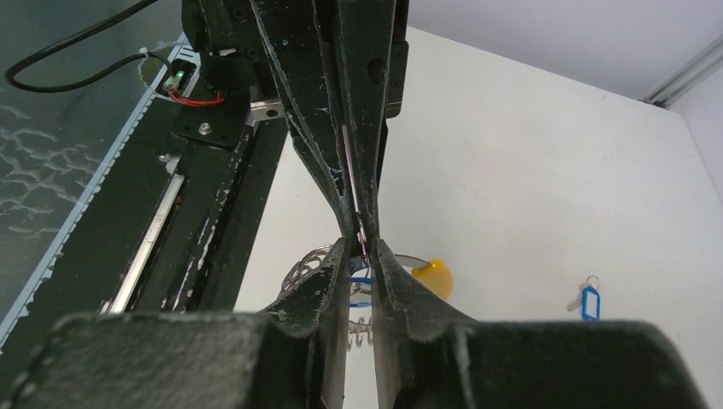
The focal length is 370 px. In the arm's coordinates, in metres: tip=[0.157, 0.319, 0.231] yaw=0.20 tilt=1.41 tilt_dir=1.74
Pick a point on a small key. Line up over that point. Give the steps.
Small key: at (575, 302)
Spot straight below the gripper: (310, 339)
Gap right in the image ≈ 0.313 m
Gap up in the image ≈ 0.053 m
Image right, in the arm's axes = (cos(yaw), sin(yaw)) = (cos(0.20), sin(0.20)) = (0.980, 0.199)
Image up, in the arm's axes = (-sin(yaw), cos(yaw)) = (-0.199, 0.980)
Move = gap right × image right + gap up × image up = 0.313 × (0.980, 0.199) + 0.053 × (-0.199, 0.980) = (0.296, 0.114) m
Goal = tip + move = (0.157, 0.319) + (0.296, 0.114) = (0.453, 0.433) m
Length of the move = √(0.296² + 0.114²) = 0.317 m
Already lined up (within 0.02 m)? 0.317 ≥ 0.02, so no
